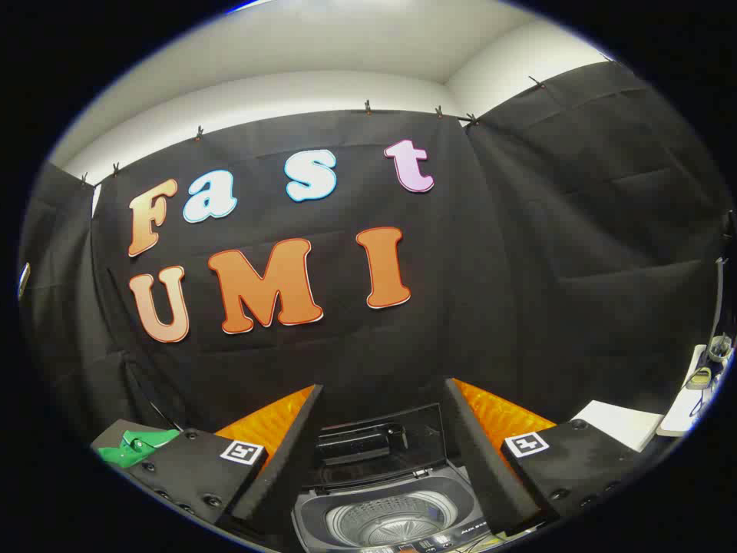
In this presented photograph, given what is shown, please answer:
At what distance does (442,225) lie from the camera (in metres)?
0.95

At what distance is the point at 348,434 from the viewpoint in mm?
360

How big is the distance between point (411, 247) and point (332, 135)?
683mm

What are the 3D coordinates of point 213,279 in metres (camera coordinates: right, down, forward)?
(-0.560, 0.008, 0.784)

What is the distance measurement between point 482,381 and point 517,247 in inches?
25.88

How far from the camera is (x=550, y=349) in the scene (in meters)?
0.80

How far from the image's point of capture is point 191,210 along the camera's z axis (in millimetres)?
803

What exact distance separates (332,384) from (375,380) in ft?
0.50

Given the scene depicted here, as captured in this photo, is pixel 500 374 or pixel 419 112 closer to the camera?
pixel 500 374

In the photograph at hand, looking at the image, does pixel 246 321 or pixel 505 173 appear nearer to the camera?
pixel 246 321

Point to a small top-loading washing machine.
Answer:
[383, 511]

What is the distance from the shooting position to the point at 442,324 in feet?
2.92

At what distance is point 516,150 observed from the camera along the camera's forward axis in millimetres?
881

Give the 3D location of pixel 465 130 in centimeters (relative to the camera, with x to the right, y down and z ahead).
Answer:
(51.2, -92.5, 107.7)

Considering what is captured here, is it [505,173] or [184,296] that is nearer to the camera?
[184,296]

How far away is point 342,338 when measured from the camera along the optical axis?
0.83 metres

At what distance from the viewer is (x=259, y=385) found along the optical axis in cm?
78.4

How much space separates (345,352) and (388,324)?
18.4 cm
